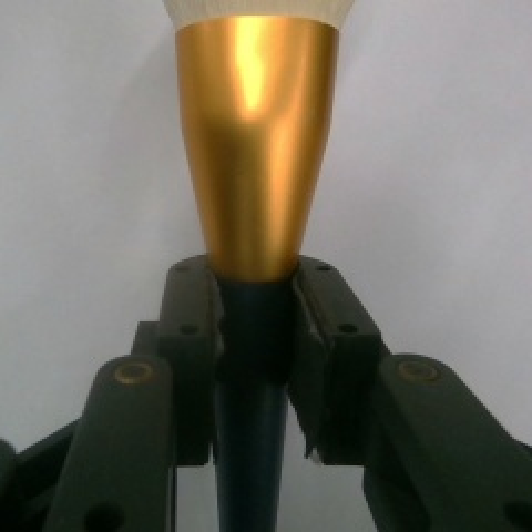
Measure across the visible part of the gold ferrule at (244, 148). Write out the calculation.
Actual span ≈ 2.3 cm
Endpoints: (187, 148), (324, 148)
Apparent span = 324 - 187 = 137 px
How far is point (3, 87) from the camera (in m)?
0.14
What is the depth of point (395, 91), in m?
0.15
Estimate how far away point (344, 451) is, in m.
0.07
